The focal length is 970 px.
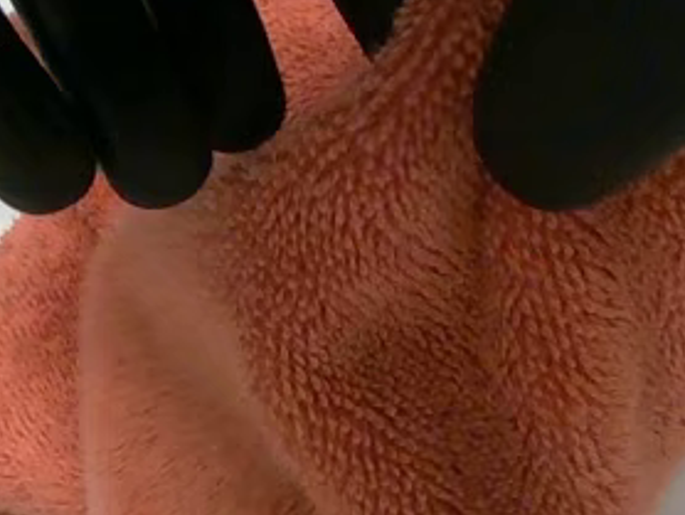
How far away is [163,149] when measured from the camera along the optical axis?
0.390 ft

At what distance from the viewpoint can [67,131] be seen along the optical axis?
11.7cm

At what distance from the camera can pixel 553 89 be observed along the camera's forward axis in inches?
3.52

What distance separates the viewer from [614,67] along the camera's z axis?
8.4 cm

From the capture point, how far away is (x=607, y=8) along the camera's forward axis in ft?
0.264

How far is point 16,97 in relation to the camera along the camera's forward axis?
0.114 meters

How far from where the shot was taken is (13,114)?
0.374 feet

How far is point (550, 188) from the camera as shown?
98mm
